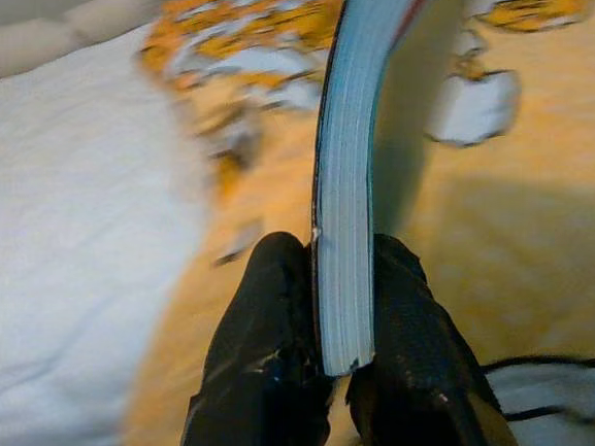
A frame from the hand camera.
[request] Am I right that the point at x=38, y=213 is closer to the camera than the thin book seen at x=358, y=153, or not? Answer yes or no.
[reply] no
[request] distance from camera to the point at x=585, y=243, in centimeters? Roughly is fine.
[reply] about 26 cm
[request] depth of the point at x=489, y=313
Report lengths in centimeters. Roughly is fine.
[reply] about 26 cm
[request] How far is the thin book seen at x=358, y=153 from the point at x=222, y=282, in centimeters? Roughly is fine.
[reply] about 22 cm
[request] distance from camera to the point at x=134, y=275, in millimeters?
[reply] about 353 mm
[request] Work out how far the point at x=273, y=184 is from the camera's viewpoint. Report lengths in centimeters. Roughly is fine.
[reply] about 29 cm
